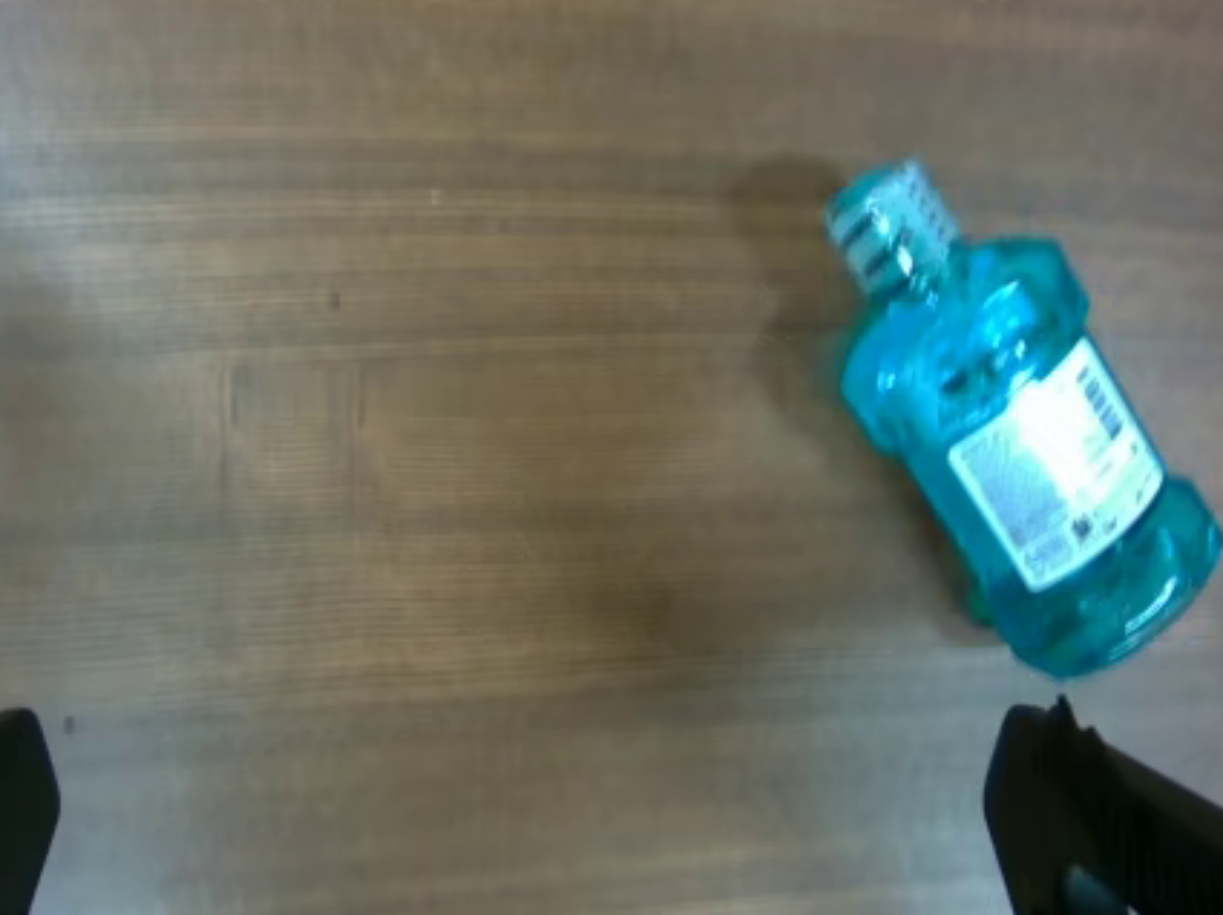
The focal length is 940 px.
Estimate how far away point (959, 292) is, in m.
0.27
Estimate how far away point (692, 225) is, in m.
0.29
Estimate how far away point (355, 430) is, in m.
0.27
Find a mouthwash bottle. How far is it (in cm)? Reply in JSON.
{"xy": [979, 387], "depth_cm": 27.0}
